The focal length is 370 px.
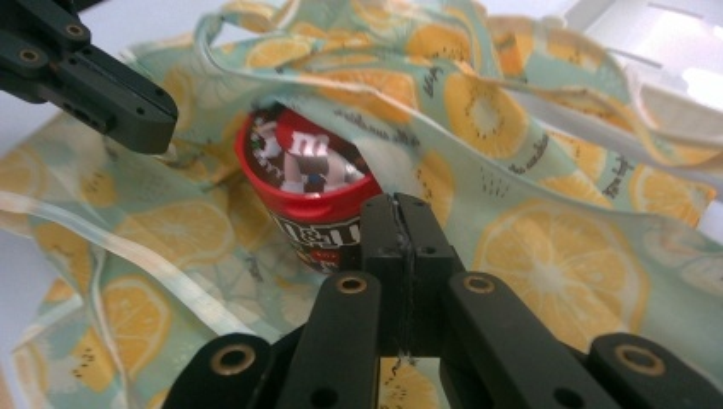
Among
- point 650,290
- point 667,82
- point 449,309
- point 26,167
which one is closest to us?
point 449,309

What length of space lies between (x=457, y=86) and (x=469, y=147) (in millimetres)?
37

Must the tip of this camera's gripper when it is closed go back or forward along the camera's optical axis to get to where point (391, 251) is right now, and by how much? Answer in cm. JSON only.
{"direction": "back", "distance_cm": 3.4}

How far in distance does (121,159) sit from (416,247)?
16.8 centimetres

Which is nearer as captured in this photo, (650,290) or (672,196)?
(650,290)

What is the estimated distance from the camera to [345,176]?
0.126 m

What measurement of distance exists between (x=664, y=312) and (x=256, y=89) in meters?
0.151

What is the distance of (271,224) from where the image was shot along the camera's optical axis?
0.664 feet

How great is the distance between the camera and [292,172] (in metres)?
0.128

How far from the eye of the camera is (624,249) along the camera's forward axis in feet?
0.363

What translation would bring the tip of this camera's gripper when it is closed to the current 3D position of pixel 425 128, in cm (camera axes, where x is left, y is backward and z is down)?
(-1.3, -1.6, -3.3)

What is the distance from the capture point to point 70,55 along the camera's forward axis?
135 mm

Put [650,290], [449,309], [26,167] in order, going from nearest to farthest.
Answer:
[449,309] → [650,290] → [26,167]

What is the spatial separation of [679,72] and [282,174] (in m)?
0.256

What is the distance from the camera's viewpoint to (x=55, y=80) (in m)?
0.135

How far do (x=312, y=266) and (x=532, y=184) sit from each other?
0.107 metres

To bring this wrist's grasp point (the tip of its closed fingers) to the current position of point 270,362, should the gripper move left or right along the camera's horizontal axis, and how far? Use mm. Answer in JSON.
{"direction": "left", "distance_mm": 23}

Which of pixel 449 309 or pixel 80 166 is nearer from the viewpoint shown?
pixel 449 309

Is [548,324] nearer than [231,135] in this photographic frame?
Yes

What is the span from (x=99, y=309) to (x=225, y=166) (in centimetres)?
9.0

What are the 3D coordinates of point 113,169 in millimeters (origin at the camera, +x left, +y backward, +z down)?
(120, -179, -17)

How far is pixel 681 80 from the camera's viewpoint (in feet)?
0.737

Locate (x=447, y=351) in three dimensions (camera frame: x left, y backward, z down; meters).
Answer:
(-0.017, -0.073, 0.029)

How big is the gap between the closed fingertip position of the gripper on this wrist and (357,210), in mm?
24

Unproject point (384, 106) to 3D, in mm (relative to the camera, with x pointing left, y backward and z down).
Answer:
(-8, -130, -34)

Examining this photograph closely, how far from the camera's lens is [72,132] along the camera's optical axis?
0.169 metres

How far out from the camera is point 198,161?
19.8 centimetres
